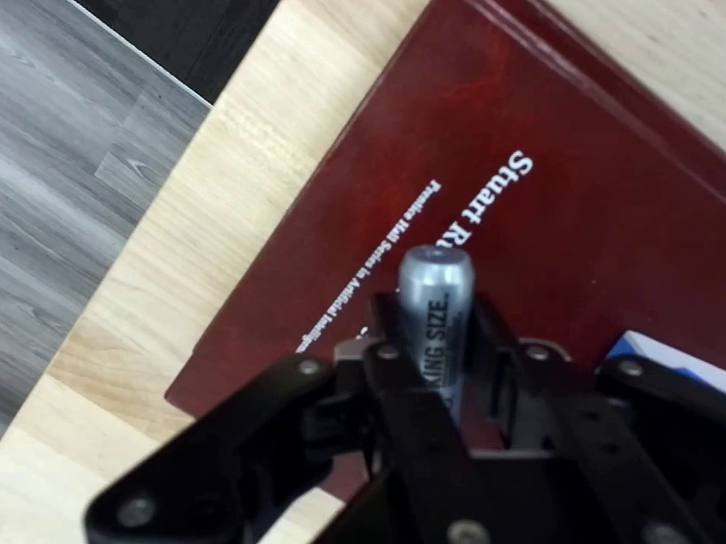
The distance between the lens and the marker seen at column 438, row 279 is 6.1 inches.
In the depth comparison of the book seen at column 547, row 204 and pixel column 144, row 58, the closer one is the book seen at column 547, row 204.
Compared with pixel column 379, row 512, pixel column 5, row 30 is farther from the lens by 36.5 inches.
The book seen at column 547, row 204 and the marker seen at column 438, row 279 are 2.2 inches apart.
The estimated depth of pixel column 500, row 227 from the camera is 7.5 inches.
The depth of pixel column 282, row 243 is 7.7 inches.
